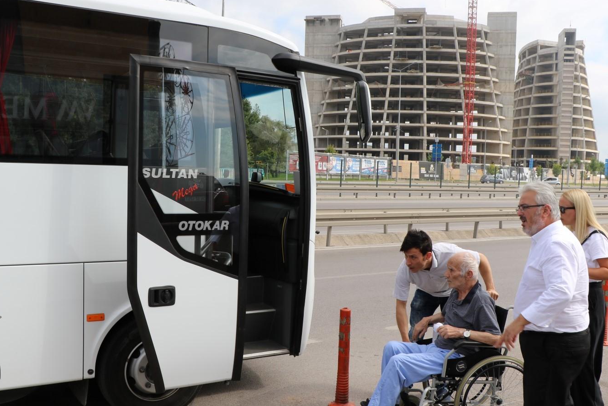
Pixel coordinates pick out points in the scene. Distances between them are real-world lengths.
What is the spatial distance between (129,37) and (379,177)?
140 feet

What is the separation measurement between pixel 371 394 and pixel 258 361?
4.48 feet

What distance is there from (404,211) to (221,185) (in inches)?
508

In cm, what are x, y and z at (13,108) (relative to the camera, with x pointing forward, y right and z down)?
(407, -197, -64)

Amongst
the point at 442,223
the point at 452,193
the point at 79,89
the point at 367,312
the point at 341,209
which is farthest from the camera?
the point at 452,193

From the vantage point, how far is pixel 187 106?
4426 millimetres

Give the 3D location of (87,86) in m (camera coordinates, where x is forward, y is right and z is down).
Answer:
(4.30, -1.54, -0.83)

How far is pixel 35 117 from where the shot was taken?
13.6 ft

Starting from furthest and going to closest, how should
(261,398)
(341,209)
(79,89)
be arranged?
(341,209) → (261,398) → (79,89)

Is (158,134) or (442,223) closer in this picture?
(158,134)

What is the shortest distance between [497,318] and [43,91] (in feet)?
12.2

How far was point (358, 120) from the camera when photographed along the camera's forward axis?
5136 millimetres

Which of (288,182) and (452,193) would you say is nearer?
(288,182)

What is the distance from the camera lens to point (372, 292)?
9849 millimetres

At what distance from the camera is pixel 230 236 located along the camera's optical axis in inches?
181

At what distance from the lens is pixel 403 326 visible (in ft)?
16.5

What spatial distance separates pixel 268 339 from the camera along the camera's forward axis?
18.1 feet

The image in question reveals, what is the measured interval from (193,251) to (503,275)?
8924 millimetres

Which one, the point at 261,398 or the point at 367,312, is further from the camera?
the point at 367,312

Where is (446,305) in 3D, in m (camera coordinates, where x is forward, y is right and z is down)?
(4.64, 1.07, 0.78)

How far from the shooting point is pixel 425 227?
67.8ft

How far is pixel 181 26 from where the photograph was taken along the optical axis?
4.57m

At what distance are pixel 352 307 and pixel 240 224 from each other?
180 inches
